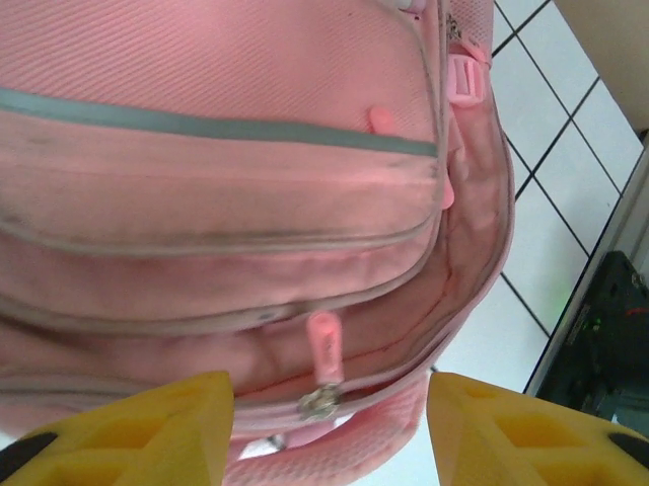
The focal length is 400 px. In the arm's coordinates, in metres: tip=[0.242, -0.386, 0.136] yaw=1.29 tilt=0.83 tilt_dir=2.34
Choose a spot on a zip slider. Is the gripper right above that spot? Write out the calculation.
Zip slider: pixel (318, 405)
Spot straight below the gripper: (241, 371)
Offset right in the image ≈ 0.024 m
Offset up in the image ≈ -0.011 m
Image right, in the arm's axes = (cos(yaw), sin(yaw)) = (cos(1.29), sin(1.29)) = (0.277, 0.961)
Image up, in the arm's axes = (-sin(yaw), cos(yaw)) = (-0.961, 0.277)
Move = offset right × image right + offset up × image up = 0.024 × (0.277, 0.961) + (-0.011) × (-0.961, 0.277) = (0.017, 0.020) m
Goal = tip + move = (0.242, -0.386) + (0.017, 0.020) = (0.259, -0.366) m
Distance to move = √(0.017² + 0.020²) = 0.026 m
Lined up (within 0.02 m)? 0.026 ≥ 0.02, so no
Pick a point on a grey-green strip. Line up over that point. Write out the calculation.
Grey-green strip: pixel (55, 108)
Spot straight below the gripper: (241, 371)
Offset right in the image ≈ -0.073 m
Offset up in the image ≈ 0.090 m
Image right, in the arm's axes = (cos(yaw), sin(yaw)) = (cos(1.29), sin(1.29)) = (0.277, 0.961)
Image up, in the arm's axes = (-sin(yaw), cos(yaw)) = (-0.961, 0.277)
Move = offset right × image right + offset up × image up = -0.073 × (0.277, 0.961) + 0.090 × (-0.961, 0.277) = (-0.107, -0.045) m
Goal = tip + move = (0.242, -0.386) + (-0.107, -0.045) = (0.135, -0.431) m
Distance to move = √((-0.107)² + (-0.045)²) = 0.116 m
Already lined up (within 0.02 m)? 0.116 ≥ 0.02, so no
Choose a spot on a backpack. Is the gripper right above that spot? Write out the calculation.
Backpack: pixel (260, 191)
Spot straight below the gripper: (241, 371)
Offset right in the image ≈ 0.003 m
Offset up in the image ≈ 0.072 m
Image right, in the arm's axes = (cos(yaw), sin(yaw)) = (cos(1.29), sin(1.29)) = (0.277, 0.961)
Image up, in the arm's axes = (-sin(yaw), cos(yaw)) = (-0.961, 0.277)
Move = offset right × image right + offset up × image up = 0.003 × (0.277, 0.961) + 0.072 × (-0.961, 0.277) = (-0.068, 0.023) m
Goal = tip + move = (0.242, -0.386) + (-0.068, 0.023) = (0.174, -0.363) m
Distance to move = √((-0.068)² + 0.023²) = 0.072 m
Lined up (within 0.02 m)? 0.072 ≥ 0.02, so no
